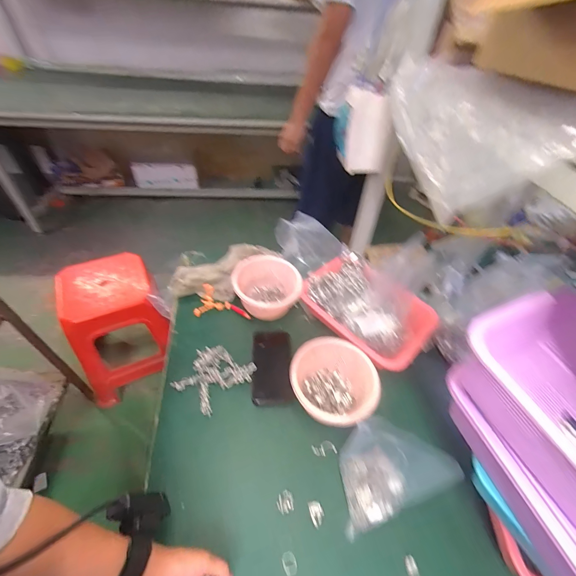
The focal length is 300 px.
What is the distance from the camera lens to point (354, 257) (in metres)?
0.752

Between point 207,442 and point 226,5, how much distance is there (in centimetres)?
169.3

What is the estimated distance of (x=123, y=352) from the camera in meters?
1.371

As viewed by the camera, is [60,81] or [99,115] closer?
[99,115]

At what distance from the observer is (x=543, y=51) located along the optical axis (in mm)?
286

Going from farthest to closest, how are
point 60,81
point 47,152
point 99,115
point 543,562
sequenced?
point 47,152 → point 60,81 → point 99,115 → point 543,562

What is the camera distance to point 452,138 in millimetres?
363

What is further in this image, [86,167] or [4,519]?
[86,167]

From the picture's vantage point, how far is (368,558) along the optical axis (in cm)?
41.8

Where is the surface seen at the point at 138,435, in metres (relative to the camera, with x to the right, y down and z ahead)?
(-0.609, 0.601, 1.213)

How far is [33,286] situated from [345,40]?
1816 mm

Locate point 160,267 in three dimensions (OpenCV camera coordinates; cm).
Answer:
(-93.2, -15.0, 218.0)

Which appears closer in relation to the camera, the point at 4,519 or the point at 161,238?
the point at 4,519

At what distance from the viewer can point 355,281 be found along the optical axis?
0.659 metres

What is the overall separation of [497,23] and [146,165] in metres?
2.052

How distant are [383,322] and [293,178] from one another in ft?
6.054

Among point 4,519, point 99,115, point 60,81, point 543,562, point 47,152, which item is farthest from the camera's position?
point 47,152

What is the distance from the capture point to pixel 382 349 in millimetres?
592

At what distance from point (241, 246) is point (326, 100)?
2.532 ft

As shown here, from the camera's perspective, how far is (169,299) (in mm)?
1002

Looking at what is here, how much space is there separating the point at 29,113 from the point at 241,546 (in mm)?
1635

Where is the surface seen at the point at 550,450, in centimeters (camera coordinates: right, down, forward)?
(26.8, 16.6, 30.4)

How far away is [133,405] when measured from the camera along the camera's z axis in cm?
124.6
